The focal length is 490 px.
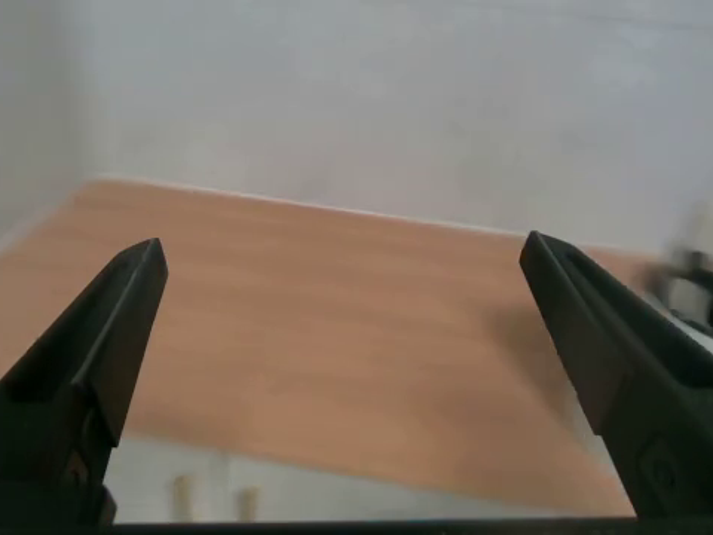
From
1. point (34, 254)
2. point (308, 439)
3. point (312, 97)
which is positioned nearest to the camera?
point (308, 439)

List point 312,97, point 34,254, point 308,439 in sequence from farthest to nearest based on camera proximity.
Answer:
point 312,97, point 34,254, point 308,439

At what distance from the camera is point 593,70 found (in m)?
0.809

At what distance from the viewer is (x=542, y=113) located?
0.849m

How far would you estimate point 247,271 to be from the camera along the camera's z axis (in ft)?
2.447

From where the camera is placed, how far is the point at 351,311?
2.346ft

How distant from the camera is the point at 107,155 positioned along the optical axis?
93.6 cm

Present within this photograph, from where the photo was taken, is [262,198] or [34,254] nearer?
[34,254]

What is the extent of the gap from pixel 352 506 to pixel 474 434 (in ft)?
0.531

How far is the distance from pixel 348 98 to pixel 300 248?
27.7 centimetres

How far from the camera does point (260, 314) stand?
0.668 m

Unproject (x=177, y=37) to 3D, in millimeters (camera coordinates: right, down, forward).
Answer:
(-313, -400, 810)

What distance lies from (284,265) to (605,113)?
593 millimetres

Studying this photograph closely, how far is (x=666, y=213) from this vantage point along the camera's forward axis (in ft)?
3.070

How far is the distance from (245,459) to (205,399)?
8.9cm

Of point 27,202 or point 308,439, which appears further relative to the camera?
point 27,202

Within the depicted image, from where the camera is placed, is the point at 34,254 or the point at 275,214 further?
the point at 275,214

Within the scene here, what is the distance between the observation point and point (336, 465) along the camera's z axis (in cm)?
49.3

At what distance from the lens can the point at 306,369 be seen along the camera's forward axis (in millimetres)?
599

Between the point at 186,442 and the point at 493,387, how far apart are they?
1.274 ft

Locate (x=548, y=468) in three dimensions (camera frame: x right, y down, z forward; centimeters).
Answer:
(21.1, 22.3, 54.9)

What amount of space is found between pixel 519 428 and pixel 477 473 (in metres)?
0.097

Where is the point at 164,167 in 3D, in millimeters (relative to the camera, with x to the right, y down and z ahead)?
(-393, -204, 944)
